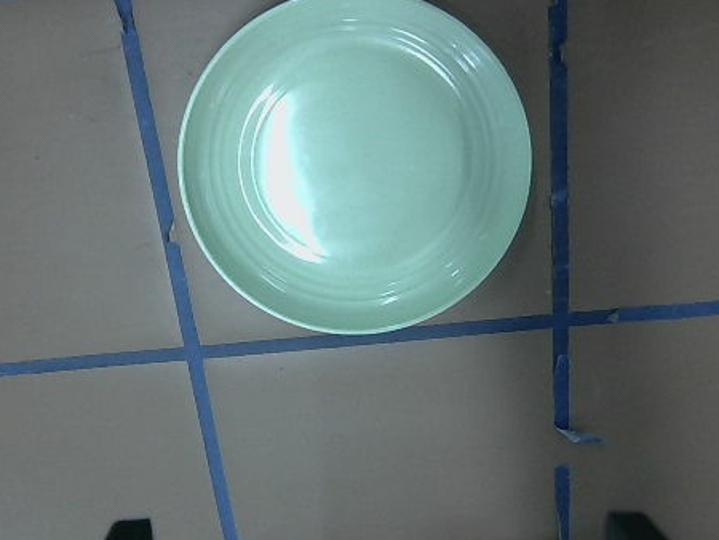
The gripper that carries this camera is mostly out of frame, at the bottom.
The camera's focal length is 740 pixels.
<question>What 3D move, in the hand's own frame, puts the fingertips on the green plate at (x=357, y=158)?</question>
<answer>1.2 cm to the right, 9.2 cm up, 28.8 cm forward</answer>
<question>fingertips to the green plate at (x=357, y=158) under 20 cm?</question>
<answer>no</answer>
